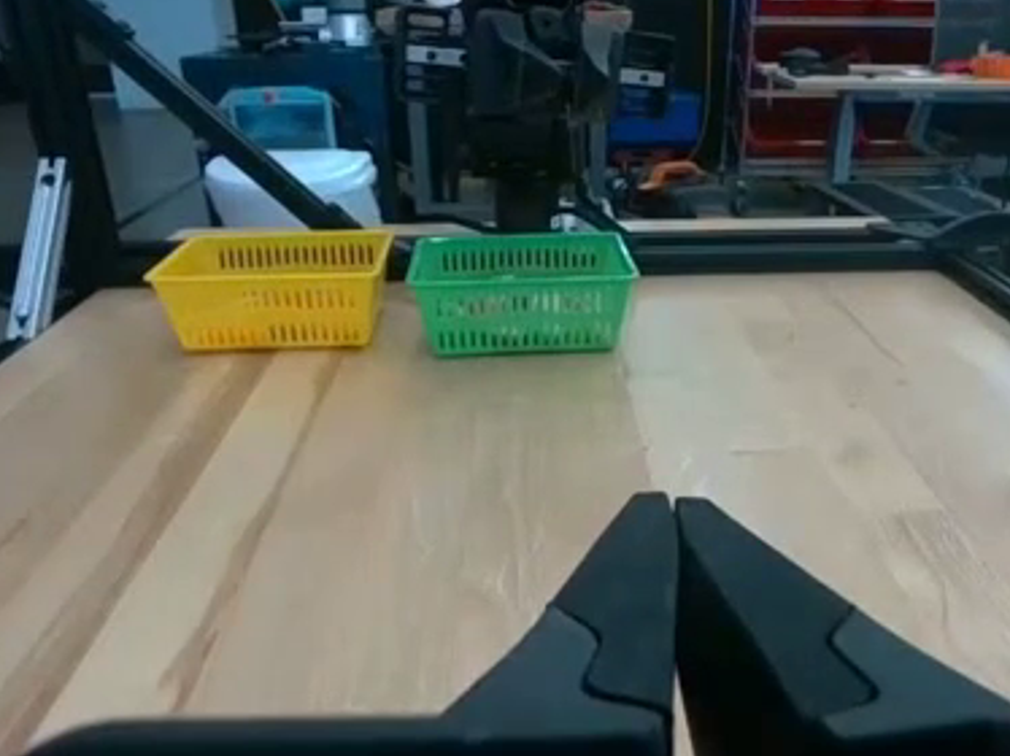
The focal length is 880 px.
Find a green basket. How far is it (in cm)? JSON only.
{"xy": [525, 295], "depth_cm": 57.1}
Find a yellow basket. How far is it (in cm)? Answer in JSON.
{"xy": [255, 287], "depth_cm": 56.7}
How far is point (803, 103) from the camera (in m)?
3.773
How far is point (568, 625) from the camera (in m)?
0.071
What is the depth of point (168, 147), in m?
3.573
